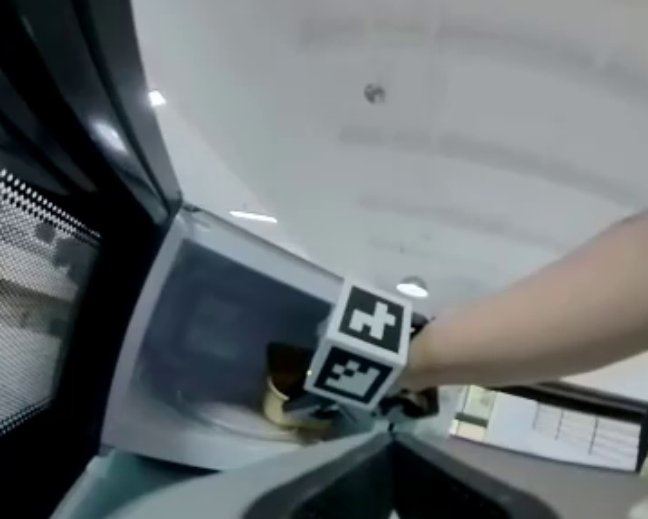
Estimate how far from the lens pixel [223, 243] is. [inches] The depth is 10.9 in.
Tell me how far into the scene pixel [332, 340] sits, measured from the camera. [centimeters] Maybe 19.4 cm.
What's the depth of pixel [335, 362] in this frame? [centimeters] Its depth is about 20.2 cm.
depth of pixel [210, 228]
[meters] I'd estimate 0.271 m.
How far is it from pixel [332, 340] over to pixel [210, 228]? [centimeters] About 16.7 cm.
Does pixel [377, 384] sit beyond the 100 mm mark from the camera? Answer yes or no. Yes.
